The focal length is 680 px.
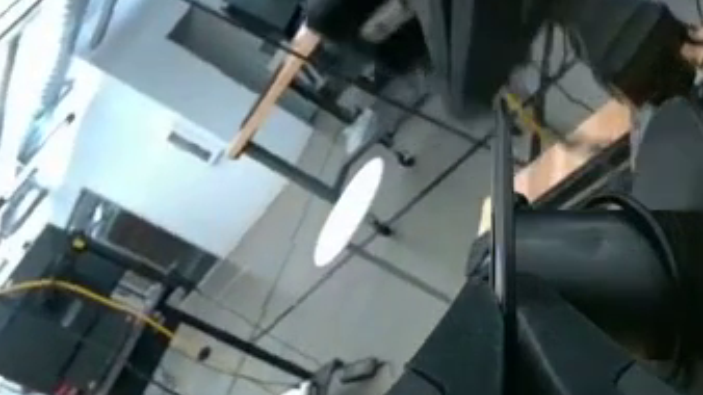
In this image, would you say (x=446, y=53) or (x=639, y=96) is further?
(x=639, y=96)

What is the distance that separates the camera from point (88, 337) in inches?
106.24

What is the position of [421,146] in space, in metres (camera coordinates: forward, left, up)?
(3.889, -0.412, 0.295)

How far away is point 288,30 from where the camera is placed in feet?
12.455

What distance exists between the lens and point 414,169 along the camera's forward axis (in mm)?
3849

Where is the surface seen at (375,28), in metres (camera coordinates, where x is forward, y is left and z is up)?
(0.303, -0.012, 0.076)

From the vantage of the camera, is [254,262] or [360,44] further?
[254,262]

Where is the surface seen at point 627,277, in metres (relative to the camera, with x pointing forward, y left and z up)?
(0.123, -0.052, -0.015)

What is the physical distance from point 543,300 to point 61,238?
289.4 centimetres

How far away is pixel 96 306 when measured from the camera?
8.963 ft

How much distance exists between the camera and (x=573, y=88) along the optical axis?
2650mm

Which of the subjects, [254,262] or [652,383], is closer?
[652,383]

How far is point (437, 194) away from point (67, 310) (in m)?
1.718

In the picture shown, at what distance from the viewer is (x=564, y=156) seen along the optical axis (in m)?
0.850

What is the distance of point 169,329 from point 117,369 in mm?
272

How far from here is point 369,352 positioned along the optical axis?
309.7 cm

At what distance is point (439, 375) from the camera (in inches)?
2.74

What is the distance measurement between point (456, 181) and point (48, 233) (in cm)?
175.8

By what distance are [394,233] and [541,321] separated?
11.838 feet

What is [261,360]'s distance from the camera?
324.2 centimetres

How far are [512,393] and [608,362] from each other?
0.058 ft

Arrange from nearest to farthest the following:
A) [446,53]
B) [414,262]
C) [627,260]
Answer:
1. [627,260]
2. [446,53]
3. [414,262]

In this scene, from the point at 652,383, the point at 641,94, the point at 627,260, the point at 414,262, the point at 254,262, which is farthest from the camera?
the point at 254,262
